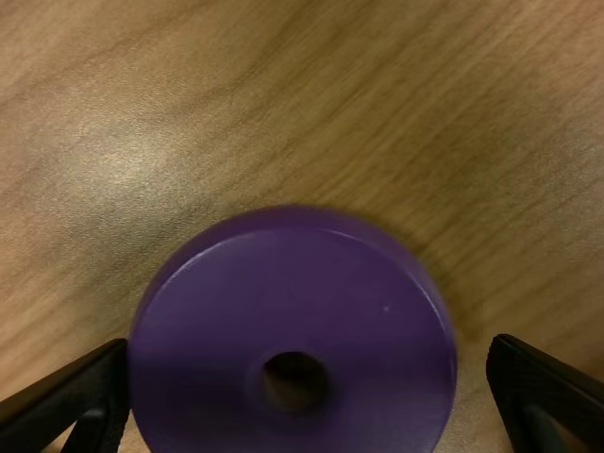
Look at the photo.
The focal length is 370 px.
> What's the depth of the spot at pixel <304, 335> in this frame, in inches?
about 3.1 inches
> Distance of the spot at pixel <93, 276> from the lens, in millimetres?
about 96 millimetres
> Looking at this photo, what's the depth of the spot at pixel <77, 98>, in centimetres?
about 8.9 centimetres
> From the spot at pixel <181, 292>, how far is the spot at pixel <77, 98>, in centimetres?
about 5.5 centimetres
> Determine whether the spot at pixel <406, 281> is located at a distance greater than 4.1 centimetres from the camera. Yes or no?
yes
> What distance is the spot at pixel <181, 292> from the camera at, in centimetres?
about 7.7 centimetres
